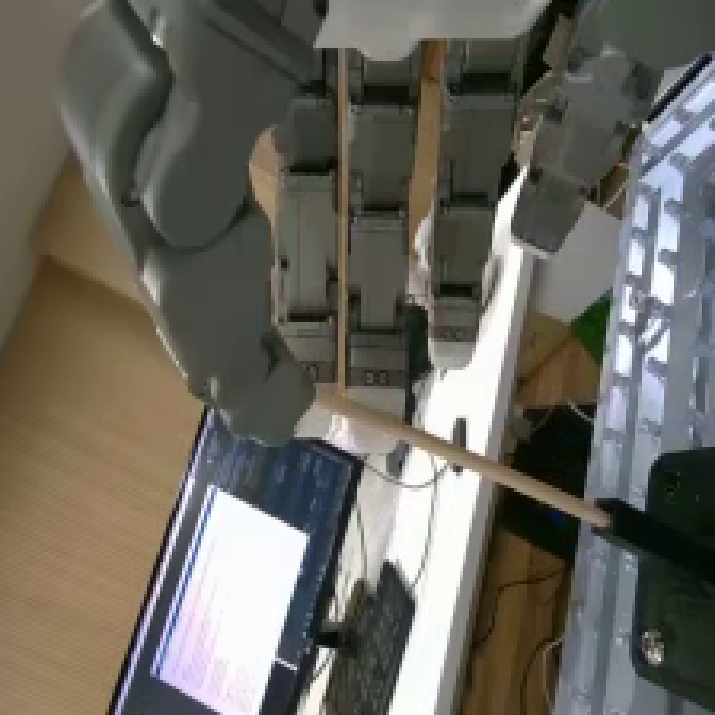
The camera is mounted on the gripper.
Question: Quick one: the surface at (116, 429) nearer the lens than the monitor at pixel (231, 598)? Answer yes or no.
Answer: No.

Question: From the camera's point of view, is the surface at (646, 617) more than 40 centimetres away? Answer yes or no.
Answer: No.

